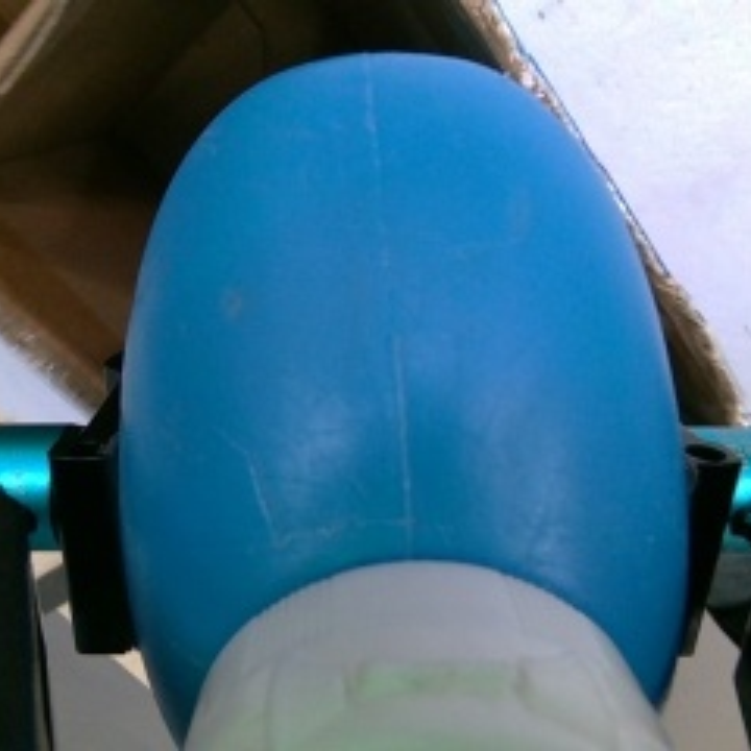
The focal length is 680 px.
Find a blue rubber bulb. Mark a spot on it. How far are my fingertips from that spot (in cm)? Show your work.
Where the fingertips would meet: pixel (361, 420), depth: about 11.4 cm
Blue rubber bulb: pixel (398, 383), depth: about 6.8 cm
Ahead = object depth - fingertip depth = 6.8 - 11.4 = -4.6 cm
Right of the fingertips: about 0.0 cm
Down from the fingertips: about -0.7 cm
Straight-line distance = sqrt(ahead^2 + right^2 + down^2) = sqrt((-4.6)^2 + 0.0^2 + (-0.7)^2) = 4.7 cm
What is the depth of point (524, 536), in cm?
6.6
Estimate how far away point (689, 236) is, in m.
0.28
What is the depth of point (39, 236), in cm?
15.0
